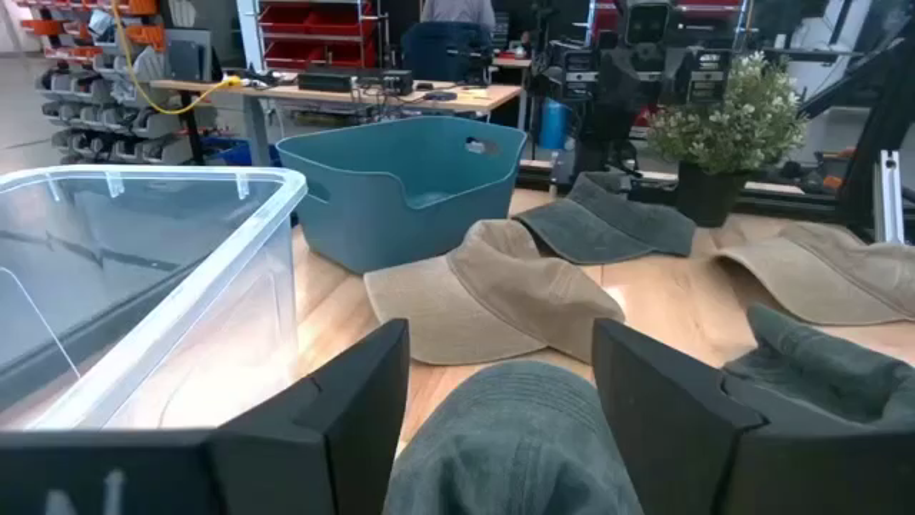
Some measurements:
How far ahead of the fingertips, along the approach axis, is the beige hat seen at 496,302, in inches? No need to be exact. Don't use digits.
ten inches
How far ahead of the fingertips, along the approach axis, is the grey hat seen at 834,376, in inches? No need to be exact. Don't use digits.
seven inches
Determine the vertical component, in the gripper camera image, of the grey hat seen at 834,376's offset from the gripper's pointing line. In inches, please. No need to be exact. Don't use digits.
down: five inches
